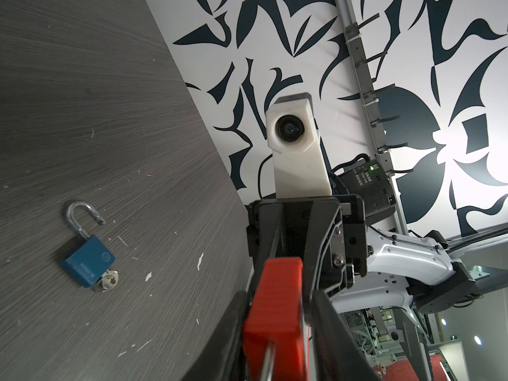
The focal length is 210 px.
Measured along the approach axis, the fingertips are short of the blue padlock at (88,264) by 98 millimeters.
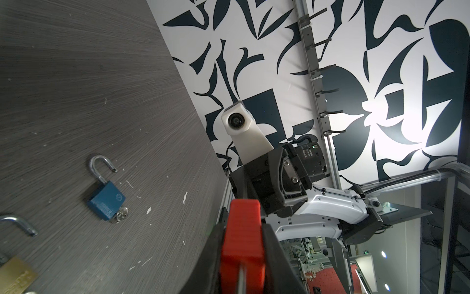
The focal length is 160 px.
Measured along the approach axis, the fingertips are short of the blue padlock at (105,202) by 101 millimeters.
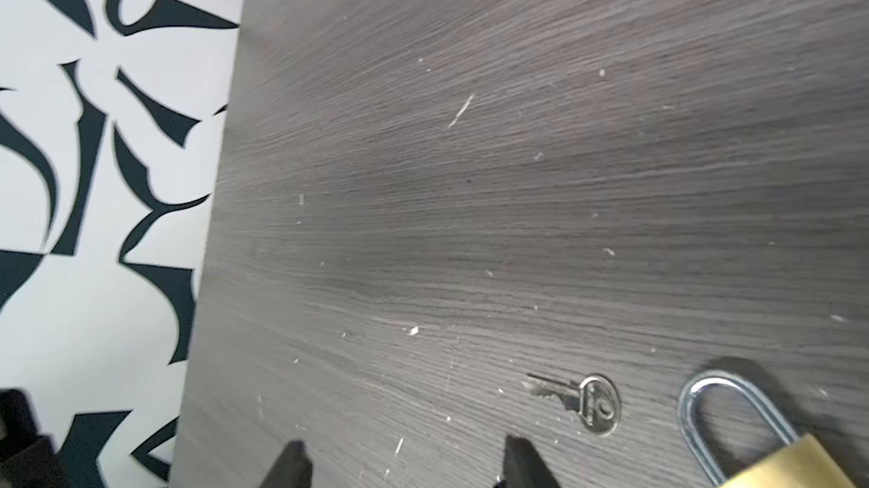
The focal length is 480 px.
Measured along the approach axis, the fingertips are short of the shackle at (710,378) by 49 millimeters.
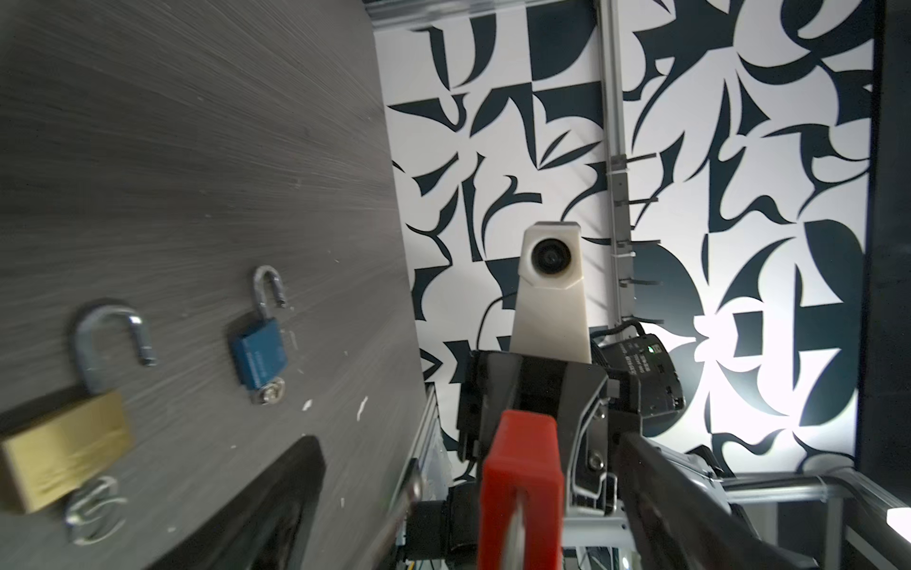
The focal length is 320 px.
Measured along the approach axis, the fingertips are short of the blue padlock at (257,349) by 111 millimeters.
